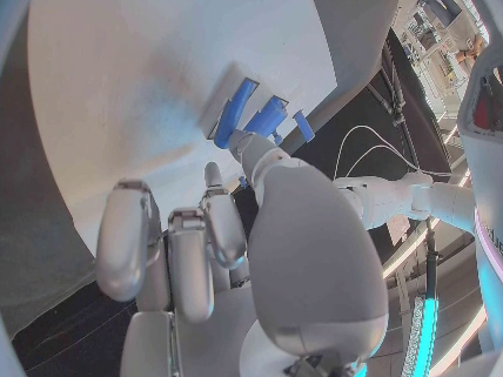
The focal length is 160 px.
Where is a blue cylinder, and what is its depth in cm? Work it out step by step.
Location: (233, 114)
Opposite edges: (217, 145), (248, 79)
Apparent span = √((248 - 217)² + (145 - 79)²) = 73 px
Real span ≈ 4.9 cm
Distance from the camera = focal length · real span / apparent span = 160 · 4.9 / 73 = 10.7 cm
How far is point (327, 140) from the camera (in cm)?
64.4
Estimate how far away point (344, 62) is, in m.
0.192
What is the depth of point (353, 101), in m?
0.566
